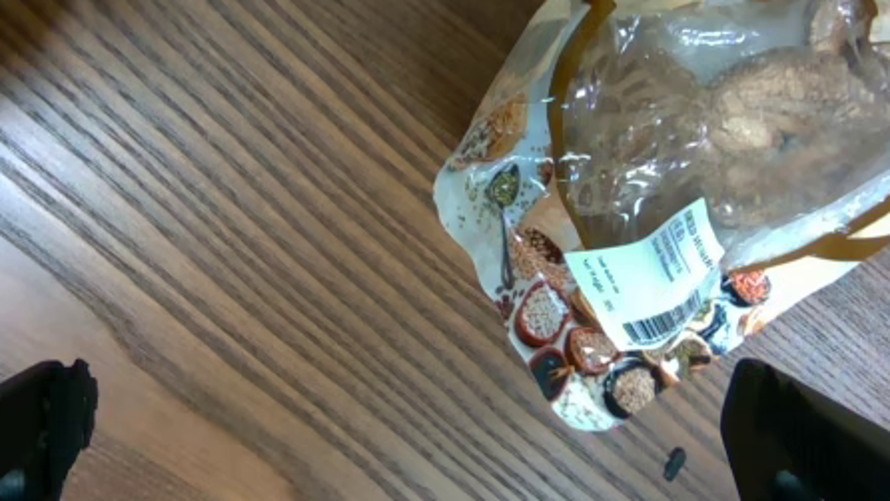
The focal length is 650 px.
Compared with the snack bag at pixel (767,86), the jaws are further to the left in the image.
The gripper is, relative to the white barcode sticker in this image, on the left.
Toward the snack bag at pixel (767,86), the white barcode sticker must move in the image in this vertical direction: up.
